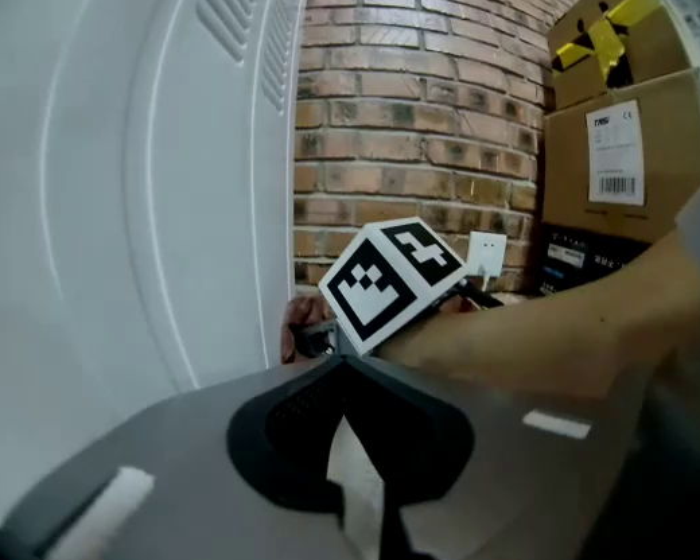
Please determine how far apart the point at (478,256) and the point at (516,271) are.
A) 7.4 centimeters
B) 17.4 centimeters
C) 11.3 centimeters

C

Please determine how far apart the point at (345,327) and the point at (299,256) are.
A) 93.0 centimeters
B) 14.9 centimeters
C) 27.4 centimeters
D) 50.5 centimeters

C

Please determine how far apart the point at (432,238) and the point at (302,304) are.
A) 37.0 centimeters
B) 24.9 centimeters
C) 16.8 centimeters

C

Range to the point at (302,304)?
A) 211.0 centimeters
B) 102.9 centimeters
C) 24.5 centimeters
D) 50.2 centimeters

C

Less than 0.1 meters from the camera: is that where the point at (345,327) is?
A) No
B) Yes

A

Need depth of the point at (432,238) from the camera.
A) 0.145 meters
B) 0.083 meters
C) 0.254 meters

A

